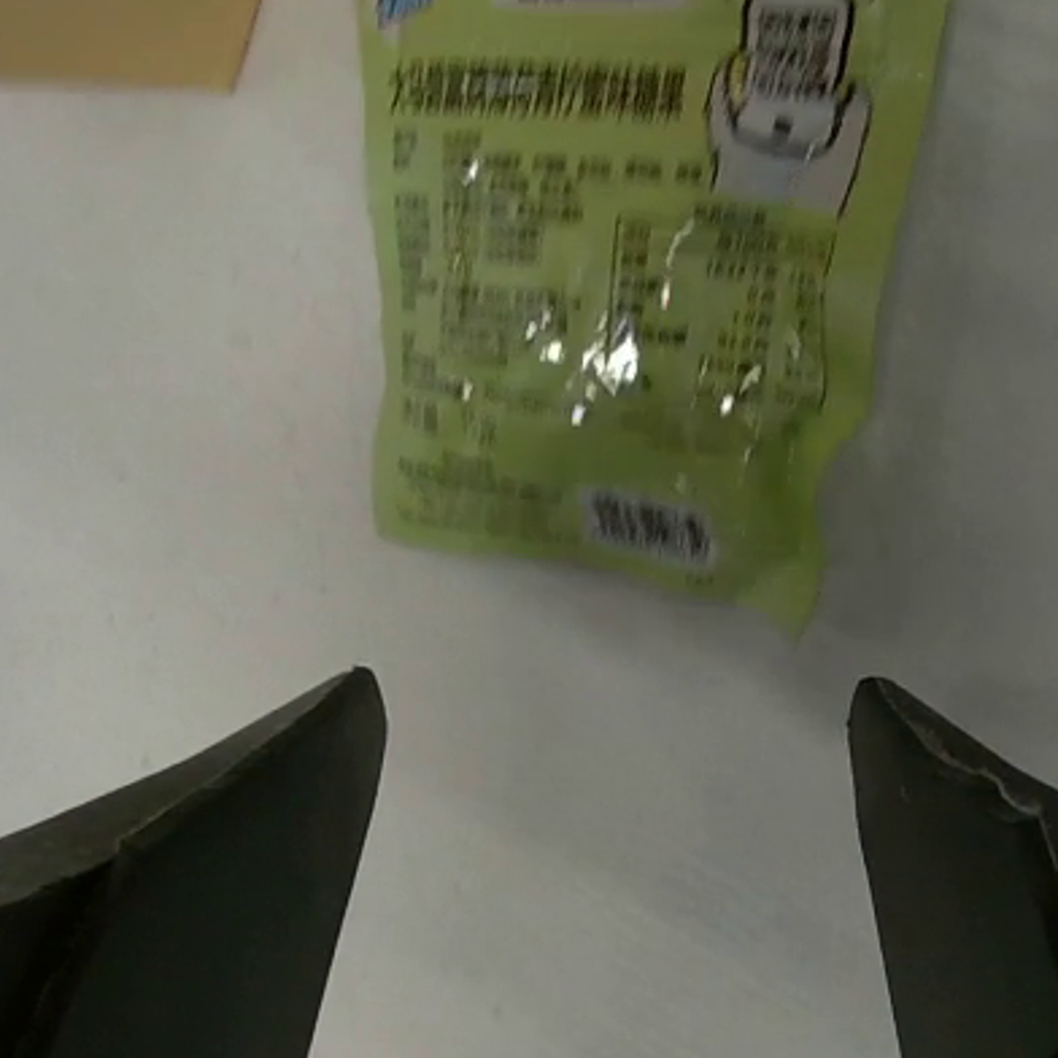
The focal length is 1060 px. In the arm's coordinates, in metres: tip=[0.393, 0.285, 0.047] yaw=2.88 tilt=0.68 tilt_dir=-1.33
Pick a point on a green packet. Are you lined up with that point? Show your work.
Green packet: at (643, 130)
Going straight down, the gripper lands at: (686, 636)
Gap right in the picture ≈ -0.004 m
Gap up in the picture ≈ 0.077 m
Picture right, in the arm's axes = (cos(yaw), sin(yaw)) = (cos(2.88), sin(2.88)) = (-0.966, 0.259)
Picture up, in the arm's axes = (-sin(yaw), cos(yaw)) = (-0.259, -0.966)
Move = gap right · picture right + gap up · picture up = -0.004 · (-0.966, 0.259) + 0.077 · (-0.259, -0.966) = (-0.016, -0.075) m
Target = tip + move = (0.393, 0.285) + (-0.016, -0.075) = (0.377, 0.210) m
Length of the move = √((-0.016)² + (-0.075)²) = 0.077 m
Lined up (within 0.02 m)? 0.077 ≥ 0.02, so no
